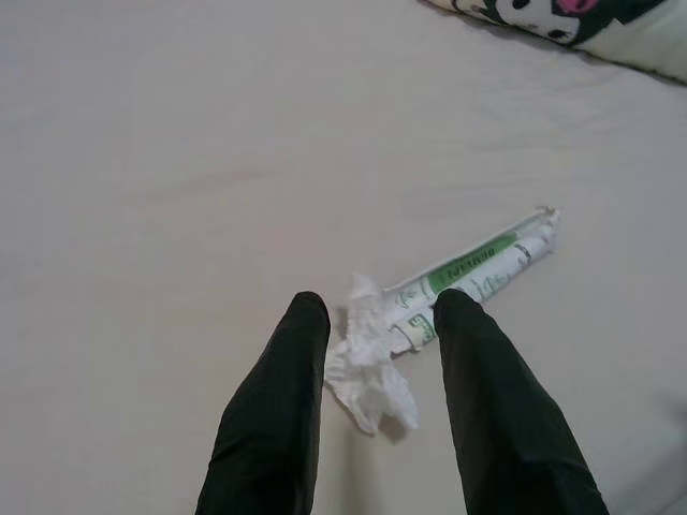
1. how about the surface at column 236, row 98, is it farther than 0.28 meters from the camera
yes
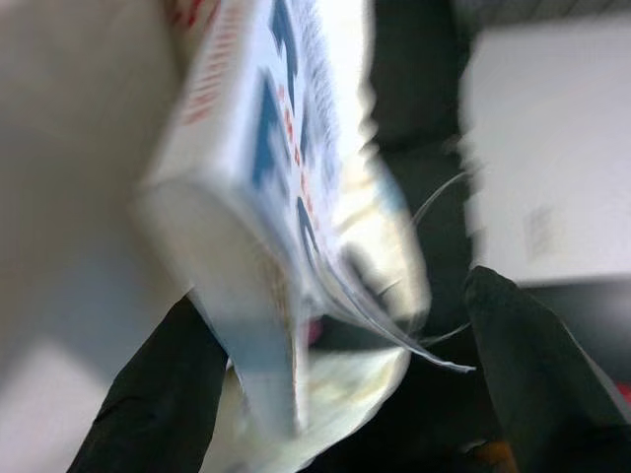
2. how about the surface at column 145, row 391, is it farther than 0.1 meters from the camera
no
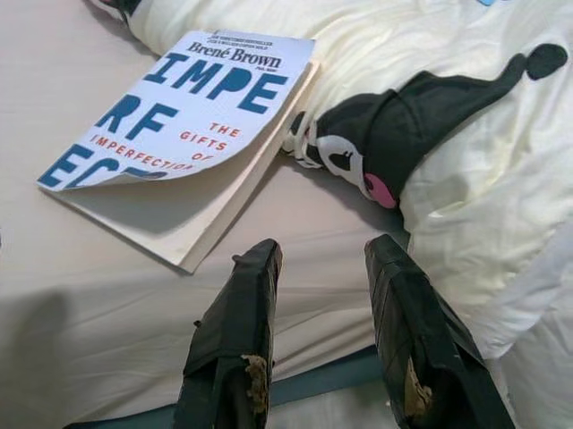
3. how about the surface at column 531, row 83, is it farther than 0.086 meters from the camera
yes
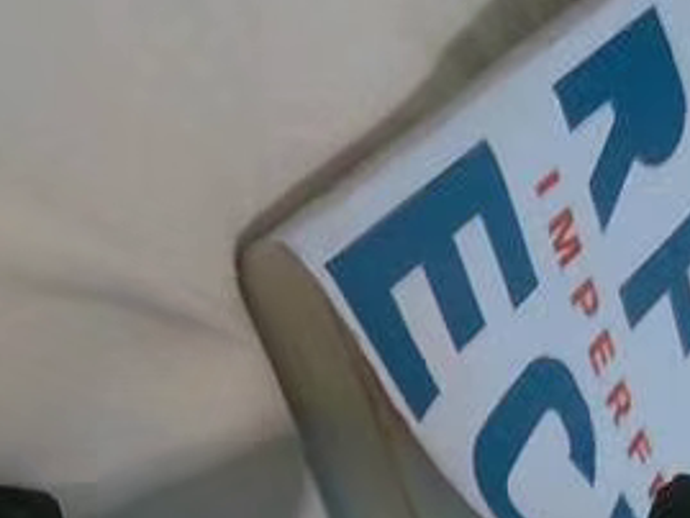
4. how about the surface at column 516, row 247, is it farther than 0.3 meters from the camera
no
